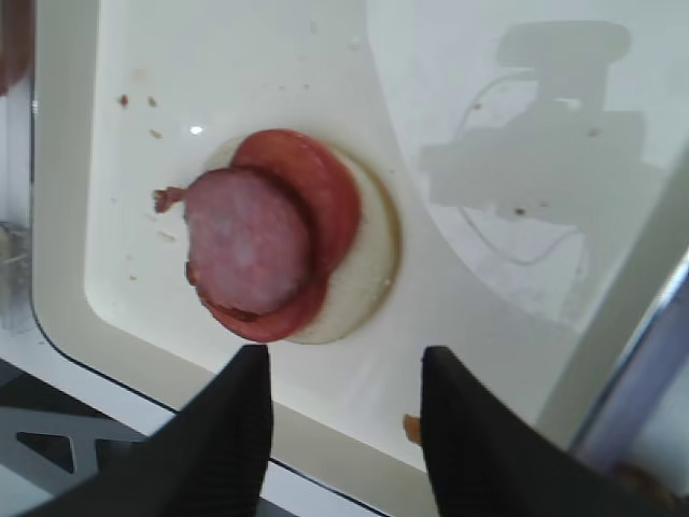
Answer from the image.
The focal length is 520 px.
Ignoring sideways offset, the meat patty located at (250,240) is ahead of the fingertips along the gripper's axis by 3 inches.
